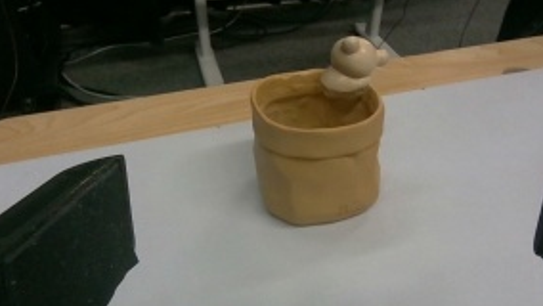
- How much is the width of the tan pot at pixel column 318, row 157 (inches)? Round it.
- Around 3 inches, I'd say.
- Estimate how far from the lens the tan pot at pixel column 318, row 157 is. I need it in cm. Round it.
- Its depth is about 23 centimetres.
